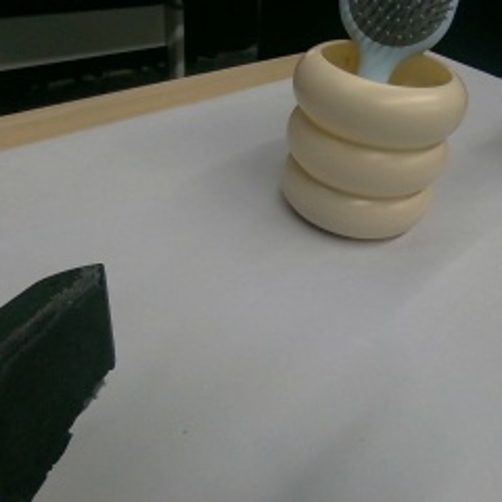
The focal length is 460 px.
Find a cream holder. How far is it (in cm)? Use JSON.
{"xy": [371, 128], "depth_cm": 24.0}
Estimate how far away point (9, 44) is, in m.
1.406
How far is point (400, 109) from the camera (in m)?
0.235
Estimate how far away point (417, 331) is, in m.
0.246
